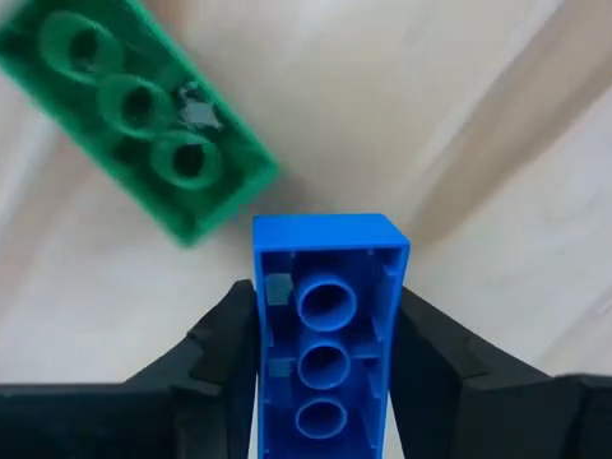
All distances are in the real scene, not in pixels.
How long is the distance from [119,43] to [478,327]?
0.142m

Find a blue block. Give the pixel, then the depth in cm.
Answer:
[324,334], 9.1 cm

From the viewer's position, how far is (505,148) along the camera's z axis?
0.424ft

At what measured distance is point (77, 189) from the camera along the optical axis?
4.71 inches

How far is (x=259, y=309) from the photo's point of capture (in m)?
0.086

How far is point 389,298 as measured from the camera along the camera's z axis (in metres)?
0.089

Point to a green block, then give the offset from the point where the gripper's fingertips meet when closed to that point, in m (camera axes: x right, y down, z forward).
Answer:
(130, 114), offset (-0.045, -0.047, -0.015)

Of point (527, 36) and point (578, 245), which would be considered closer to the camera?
point (527, 36)

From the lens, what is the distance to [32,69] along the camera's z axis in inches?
3.52

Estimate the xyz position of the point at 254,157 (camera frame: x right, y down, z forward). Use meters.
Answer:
(-0.013, -0.018, 0.102)

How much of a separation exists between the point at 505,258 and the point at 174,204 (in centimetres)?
10.9

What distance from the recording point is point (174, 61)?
92 mm

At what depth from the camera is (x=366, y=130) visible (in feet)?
0.403

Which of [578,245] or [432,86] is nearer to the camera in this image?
[432,86]

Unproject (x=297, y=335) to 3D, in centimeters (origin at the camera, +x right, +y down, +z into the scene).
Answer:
(-0.2, 2.4, 9.4)

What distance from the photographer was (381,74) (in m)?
0.118

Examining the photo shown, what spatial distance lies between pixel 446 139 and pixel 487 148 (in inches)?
0.53

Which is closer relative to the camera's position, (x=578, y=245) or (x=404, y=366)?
(x=404, y=366)

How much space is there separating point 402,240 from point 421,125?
53 mm
